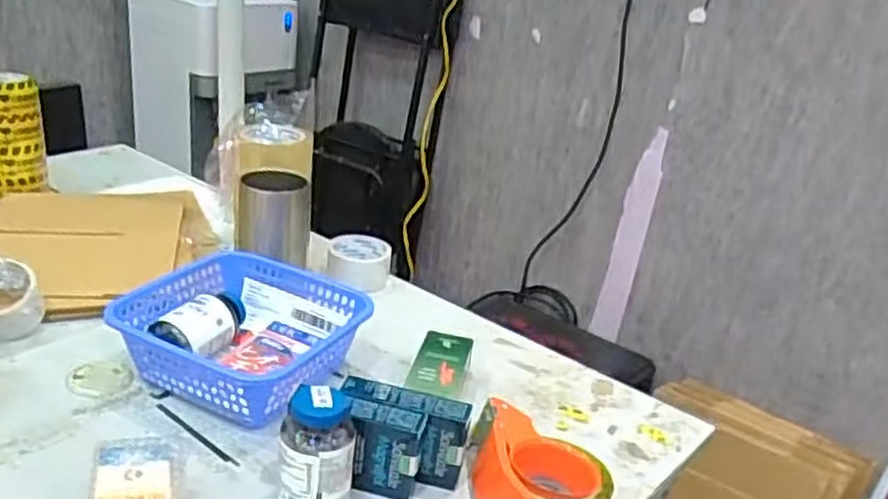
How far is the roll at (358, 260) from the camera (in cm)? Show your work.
Endpoints: (326, 264), (391, 264)
Real size ≈ 9.1 cm
Apparent size = 391 − 326 = 65 px
Focal length ≈ 790 px
Distance = focal length × real size ÷ apparent size = 790 × 9.1 ÷ 65 = 110.6 cm
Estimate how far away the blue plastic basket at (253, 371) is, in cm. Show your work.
Endpoints: (122, 296), (326, 382)
Real size ≈ 24.3 cm
Apparent size = √((326 − 122)² + (382 − 296)²) = 221 px
Distance = focal length × real size ÷ apparent size = 790 × 24.3 ÷ 221 = 86.9 cm
